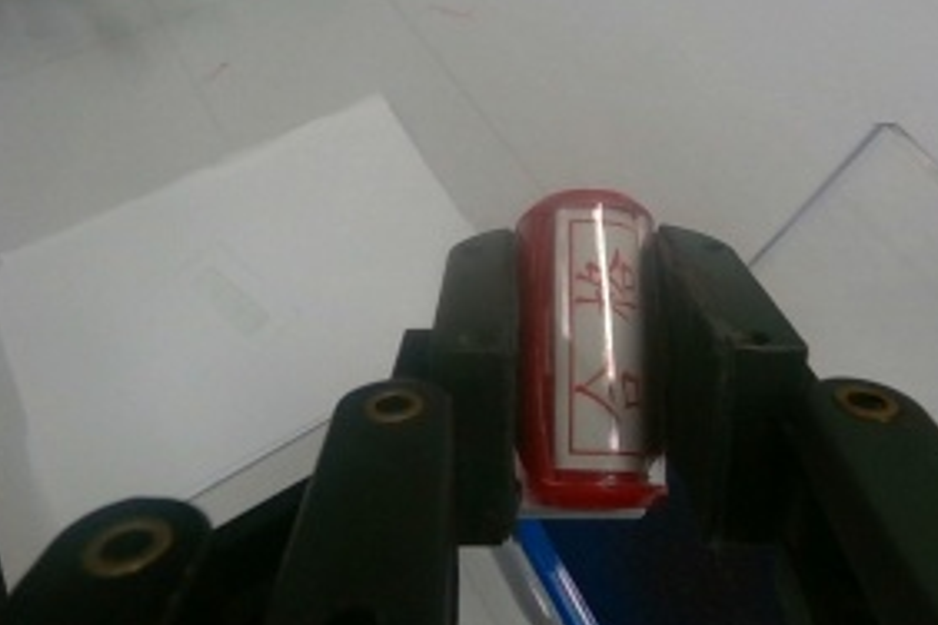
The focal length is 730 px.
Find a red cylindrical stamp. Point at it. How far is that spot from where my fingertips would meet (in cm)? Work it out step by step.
Where the fingertips would meet: pixel (578, 290), depth ≈ 11.2 cm
Red cylindrical stamp: pixel (583, 231), depth ≈ 10.2 cm
Ahead = object depth - fingertip depth = 10.2 - 11.2 = -1.0 cm
Right of the fingertips ≈ 0.0 cm
Down from the fingertips ≈ -0.9 cm
Distance = √(ahead² + right² + down²) = √((-1.0)² + 0.0² + (-0.9)²) = 1.3 cm
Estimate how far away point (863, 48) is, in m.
0.318
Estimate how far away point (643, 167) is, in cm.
27.8
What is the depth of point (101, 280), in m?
0.241
